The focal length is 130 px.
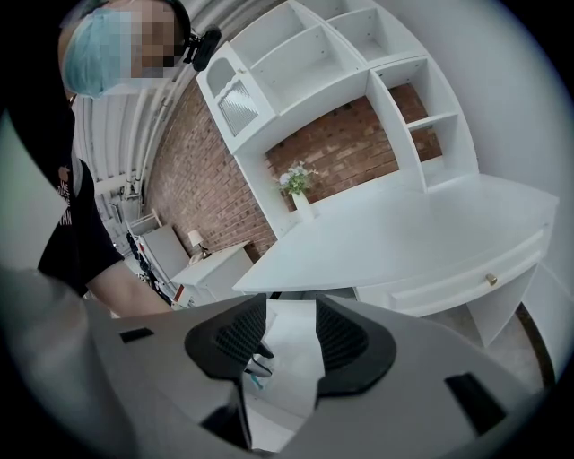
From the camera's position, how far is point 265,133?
575 mm

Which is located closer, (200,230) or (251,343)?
(251,343)

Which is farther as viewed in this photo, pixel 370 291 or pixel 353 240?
pixel 353 240

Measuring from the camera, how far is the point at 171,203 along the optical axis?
170.2cm

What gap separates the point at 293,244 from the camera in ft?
1.910

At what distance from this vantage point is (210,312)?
0.201 feet

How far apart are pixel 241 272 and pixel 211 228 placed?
73.9cm

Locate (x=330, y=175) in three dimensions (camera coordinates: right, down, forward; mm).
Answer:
(257, -322, 790)

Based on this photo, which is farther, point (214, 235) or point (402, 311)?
point (214, 235)

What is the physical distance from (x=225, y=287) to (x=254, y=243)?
19.24 inches

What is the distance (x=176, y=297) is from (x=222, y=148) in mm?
1793

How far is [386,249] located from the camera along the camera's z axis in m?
0.271

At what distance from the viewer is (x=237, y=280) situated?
1.063 meters

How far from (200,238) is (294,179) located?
1497mm

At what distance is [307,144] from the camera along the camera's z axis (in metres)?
0.763

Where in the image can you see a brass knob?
(491, 281)

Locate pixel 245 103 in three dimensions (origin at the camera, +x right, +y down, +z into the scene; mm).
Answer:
(-203, -577, 487)

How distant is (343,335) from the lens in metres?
0.061
